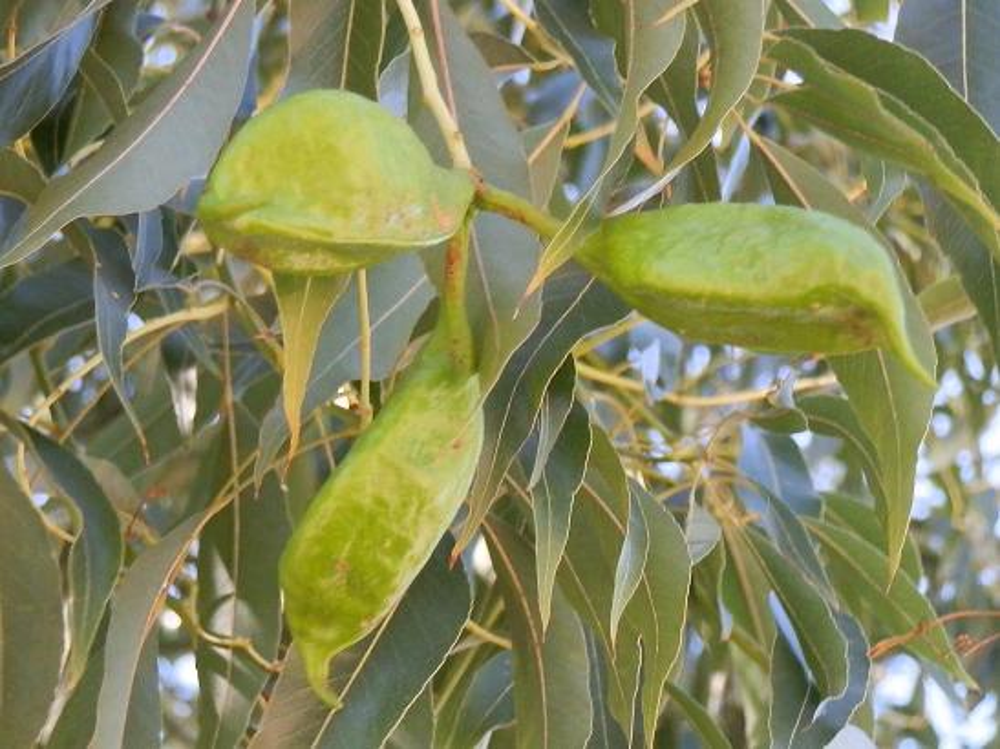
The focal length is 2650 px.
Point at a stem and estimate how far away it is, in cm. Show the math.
Position in the image: (364, 348)
Edges: (362, 269), (364, 426)
Size in pixels = sqrt((364 - 362)^2 + (426 - 269)^2) = 157 px
Actual size ≈ 2.7 cm
Depth = focal length * actual size / size in pixels = 2650 * 2.7 / 157 = 45.6 cm
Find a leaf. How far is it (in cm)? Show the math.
Position in the image: (874, 371)
Edges: (772, 145), (893, 572)
Size in pixels = sqrt((893 - 772)^2 + (572 - 145)^2) = 444 px
Actual size ≈ 8.3 cm
Depth = focal length * actual size / size in pixels = 2650 * 8.3 / 444 = 49.5 cm
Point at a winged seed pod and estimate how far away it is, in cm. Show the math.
Position in the image: (382, 508)
Edges: (306, 673), (459, 366)
Size in pixels = sqrt((459 - 306)^2 + (673 - 366)^2) = 343 px
Actual size ≈ 5.1 cm
Depth = focal length * actual size / size in pixels = 2650 * 5.1 / 343 = 39.4 cm
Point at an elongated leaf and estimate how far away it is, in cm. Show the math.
Position in the image: (532, 380)
Edges: (459, 545), (587, 278)
Size in pixels = sqrt((587 - 459)^2 + (545 - 278)^2) = 296 px
Actual size ≈ 5.1 cm
Depth = focal length * actual size / size in pixels = 2650 * 5.1 / 296 = 45.7 cm
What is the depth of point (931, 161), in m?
0.423
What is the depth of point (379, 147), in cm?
37.5
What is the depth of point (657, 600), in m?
0.511
